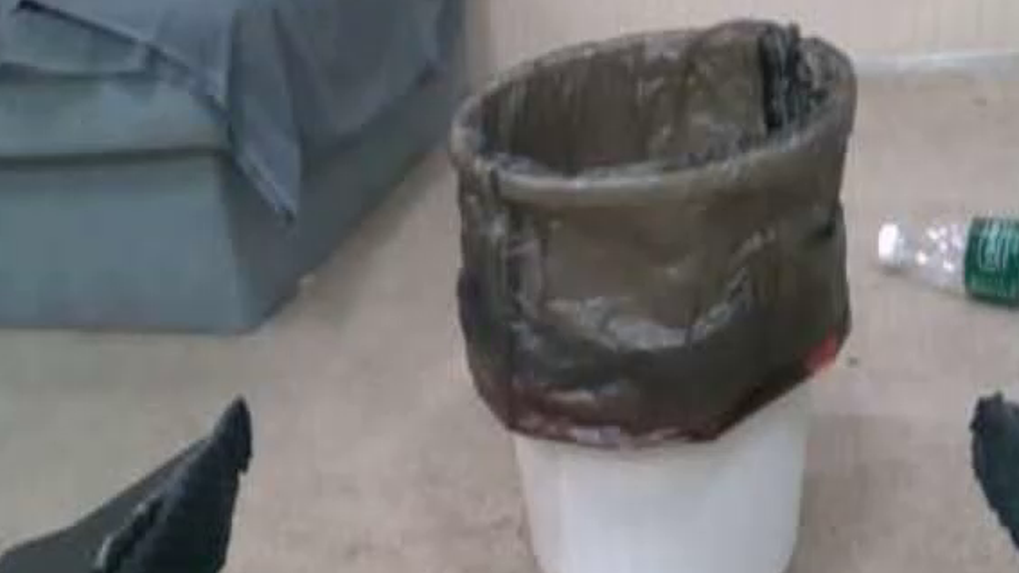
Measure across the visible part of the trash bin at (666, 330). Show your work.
Physical size: about 23.7 cm
Edge pixels: (462, 330), (847, 330)
Size in pixels = 847 - 462 = 385 px
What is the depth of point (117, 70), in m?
0.93
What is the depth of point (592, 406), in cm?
51.3
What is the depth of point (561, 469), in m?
0.58
